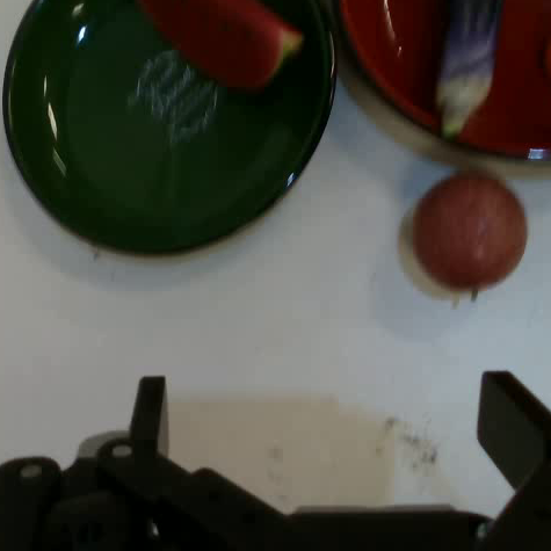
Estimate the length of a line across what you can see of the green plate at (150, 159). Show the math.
Physical size ≈ 21.6 cm
Edge pixels: (5, 123), (325, 123)
Size in the image = 325 - 5 = 320 px
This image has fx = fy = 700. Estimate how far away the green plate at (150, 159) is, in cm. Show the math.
Distance = focal length × physical size / size in the image = 700 × 21.6 / 320 = 47.3 cm
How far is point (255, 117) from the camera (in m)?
0.469
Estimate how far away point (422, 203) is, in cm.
40.2
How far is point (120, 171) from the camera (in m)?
0.489
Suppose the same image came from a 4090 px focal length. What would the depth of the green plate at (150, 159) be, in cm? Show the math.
Distance = focal length × physical size / size in the image = 4090 × 21.6 / 320 = 276.1 cm
